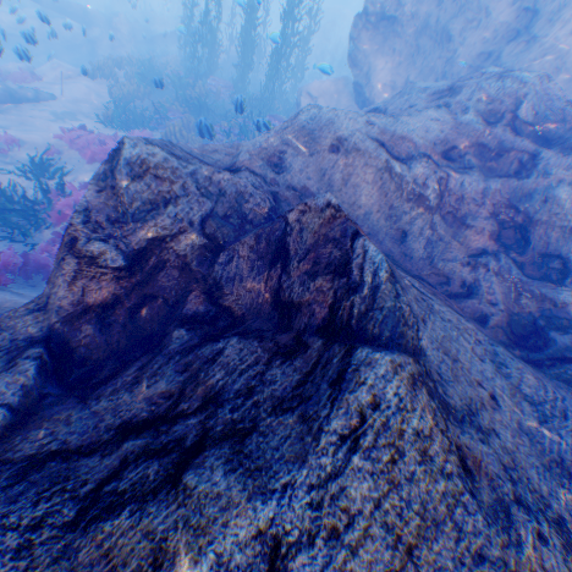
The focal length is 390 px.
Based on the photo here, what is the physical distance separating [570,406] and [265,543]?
12.2 ft

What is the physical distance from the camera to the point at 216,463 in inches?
99.1

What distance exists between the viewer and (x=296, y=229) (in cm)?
439

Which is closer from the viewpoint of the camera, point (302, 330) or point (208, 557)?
point (208, 557)

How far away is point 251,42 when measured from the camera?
17.4 m

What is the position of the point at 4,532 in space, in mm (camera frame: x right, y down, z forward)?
(-1551, 1344, 2162)

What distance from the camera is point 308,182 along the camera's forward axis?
21.1 feet

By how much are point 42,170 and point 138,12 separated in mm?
41491

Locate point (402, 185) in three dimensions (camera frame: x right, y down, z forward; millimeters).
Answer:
(2011, -1772, 6790)

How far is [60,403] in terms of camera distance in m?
3.37

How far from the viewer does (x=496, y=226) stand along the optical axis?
7.02 m

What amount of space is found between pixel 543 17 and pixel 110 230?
14612 mm

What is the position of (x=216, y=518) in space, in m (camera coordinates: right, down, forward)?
(-0.38, 1.26, 2.21)

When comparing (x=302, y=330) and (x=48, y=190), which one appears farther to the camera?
(x=48, y=190)

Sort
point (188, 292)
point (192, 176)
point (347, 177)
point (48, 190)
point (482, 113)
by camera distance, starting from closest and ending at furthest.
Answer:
point (188, 292) → point (192, 176) → point (347, 177) → point (482, 113) → point (48, 190)

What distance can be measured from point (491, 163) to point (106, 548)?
865 cm

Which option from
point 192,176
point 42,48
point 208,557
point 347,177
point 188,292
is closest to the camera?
point 208,557

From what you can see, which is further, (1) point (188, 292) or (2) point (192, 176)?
(2) point (192, 176)

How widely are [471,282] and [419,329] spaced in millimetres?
3269

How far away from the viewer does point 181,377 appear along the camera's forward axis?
140 inches

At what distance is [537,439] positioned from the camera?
12.7 ft

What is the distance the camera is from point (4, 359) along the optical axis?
3582 millimetres

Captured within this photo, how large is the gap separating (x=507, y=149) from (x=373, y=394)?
7.40 m
